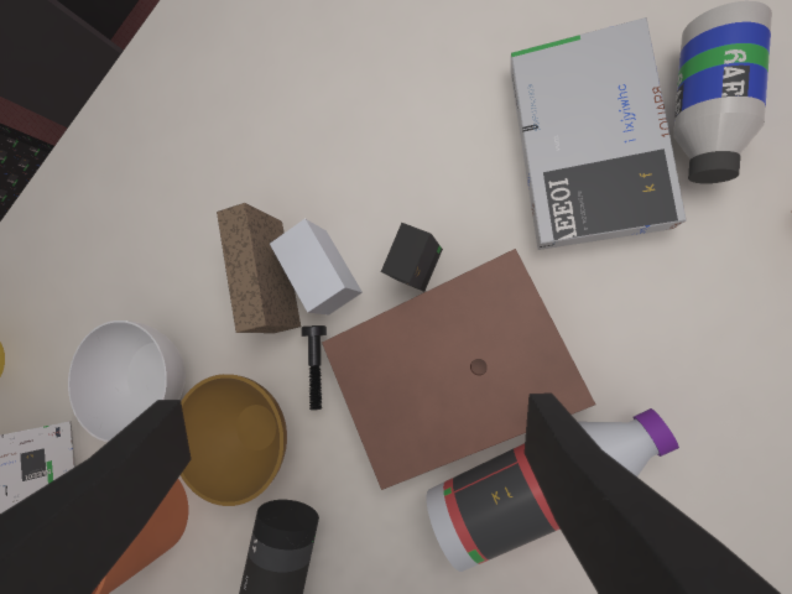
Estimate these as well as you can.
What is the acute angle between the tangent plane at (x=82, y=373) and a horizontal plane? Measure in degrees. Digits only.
81
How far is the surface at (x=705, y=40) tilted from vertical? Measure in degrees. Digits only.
46
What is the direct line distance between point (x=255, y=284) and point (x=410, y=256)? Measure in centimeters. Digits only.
13
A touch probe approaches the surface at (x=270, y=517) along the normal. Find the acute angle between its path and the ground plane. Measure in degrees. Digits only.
1
